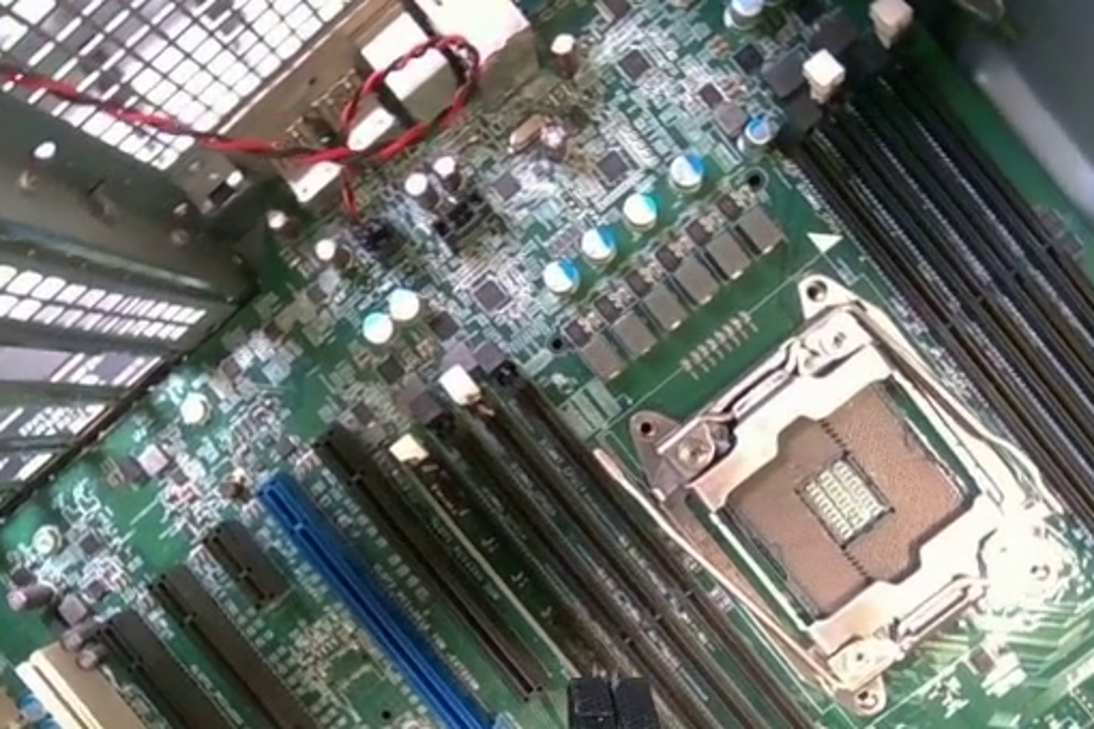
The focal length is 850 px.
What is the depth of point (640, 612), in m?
0.225
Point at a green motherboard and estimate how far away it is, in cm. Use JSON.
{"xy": [1054, 717], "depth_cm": 22.3}
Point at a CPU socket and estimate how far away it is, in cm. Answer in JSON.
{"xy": [844, 496], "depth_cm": 22.1}
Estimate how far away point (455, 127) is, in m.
0.223
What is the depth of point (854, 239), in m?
0.217
